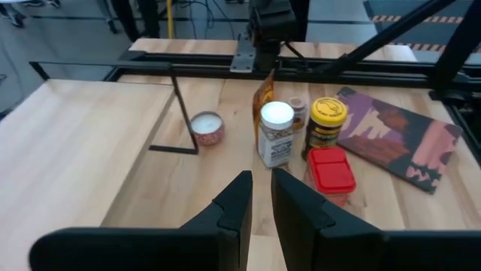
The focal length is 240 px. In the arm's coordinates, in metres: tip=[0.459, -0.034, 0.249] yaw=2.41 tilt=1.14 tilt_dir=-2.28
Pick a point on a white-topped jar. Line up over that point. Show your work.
White-topped jar: at (276, 136)
Spot straight below the gripper: below the picture
Gap right in the picture ≈ 0.030 m
Gap up in the picture ≈ 0.181 m
Picture right, in the arm's axes = (cos(yaw), sin(yaw)) = (cos(2.41), sin(2.41)) = (-0.744, 0.668)
Picture up, in the arm's axes = (-sin(yaw), cos(yaw)) = (-0.668, -0.744)
Move = gap right × picture right + gap up × picture up = 0.030 × (-0.744, 0.668) + 0.181 × (-0.668, -0.744) = (-0.143, -0.115) m
Target = tip + move = (0.459, -0.034) + (-0.143, -0.115) = (0.316, -0.149) m
Length of the move = √((-0.143)² + (-0.115)²) = 0.184 m
Lined up already (within 0.02 m)? 0.184 ≥ 0.02, so no
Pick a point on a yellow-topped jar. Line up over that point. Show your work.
Yellow-topped jar: at (328, 108)
Spot straight below the gripper: below the picture
Gap right in the picture ≈ 0.101 m
Gap up in the picture ≈ 0.201 m
Picture right, in the arm's axes = (cos(yaw), sin(yaw)) = (cos(2.41), sin(2.41)) = (-0.744, 0.668)
Picture up, in the arm's axes = (-sin(yaw), cos(yaw)) = (-0.668, -0.744)
Move = gap right × picture right + gap up × picture up = 0.101 × (-0.744, 0.668) + 0.201 × (-0.668, -0.744) = (-0.209, -0.082) m
Target = tip + move = (0.459, -0.034) + (-0.209, -0.082) = (0.250, -0.116) m
Length of the move = √((-0.209)² + (-0.082)²) = 0.225 m
Lined up already (within 0.02 m)? 0.225 ≥ 0.02, so no
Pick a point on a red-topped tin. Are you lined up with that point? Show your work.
Red-topped tin: at (329, 174)
Spot straight below the gripper: below the picture
Gap right in the picture ≈ 0.088 m
Gap up in the picture ≈ 0.116 m
Picture right, in the arm's axes = (cos(yaw), sin(yaw)) = (cos(2.41), sin(2.41)) = (-0.744, 0.668)
Picture up, in the arm's axes = (-sin(yaw), cos(yaw)) = (-0.668, -0.744)
Move = gap right × picture right + gap up × picture up = 0.088 × (-0.744, 0.668) + 0.116 × (-0.668, -0.744) = (-0.143, -0.028) m
Target = tip + move = (0.459, -0.034) + (-0.143, -0.028) = (0.316, -0.062) m
Length of the move = √((-0.143)² + (-0.028)²) = 0.146 m
Lined up (within 0.02 m)? 0.146 ≥ 0.02, so no
